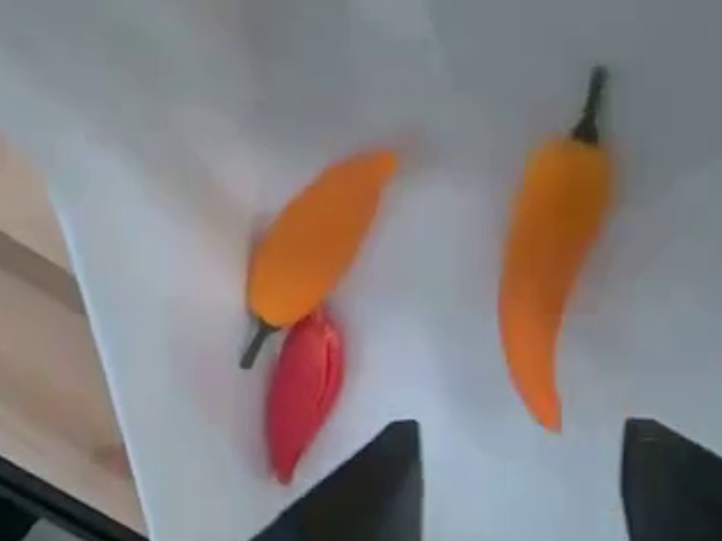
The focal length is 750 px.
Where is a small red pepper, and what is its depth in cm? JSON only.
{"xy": [303, 383], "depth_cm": 17.6}
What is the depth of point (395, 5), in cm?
13.1
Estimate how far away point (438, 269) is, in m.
0.160
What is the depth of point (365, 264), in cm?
16.2
